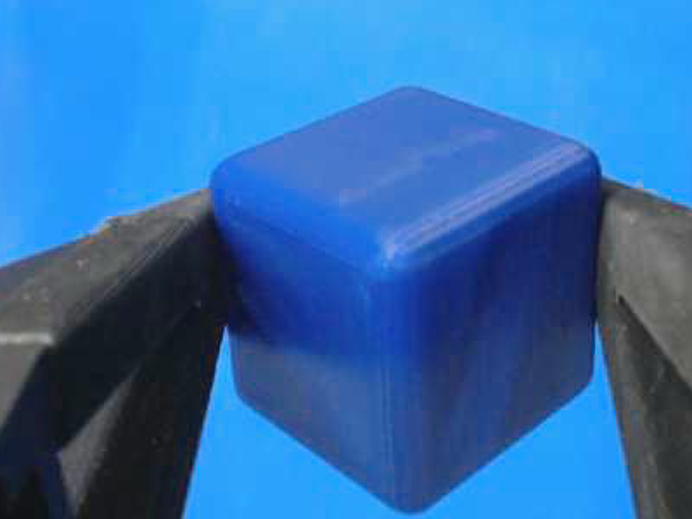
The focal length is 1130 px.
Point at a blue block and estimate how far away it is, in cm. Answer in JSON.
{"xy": [412, 236], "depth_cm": 12.3}
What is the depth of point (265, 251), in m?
0.136
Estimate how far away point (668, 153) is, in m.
0.507
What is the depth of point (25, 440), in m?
0.086
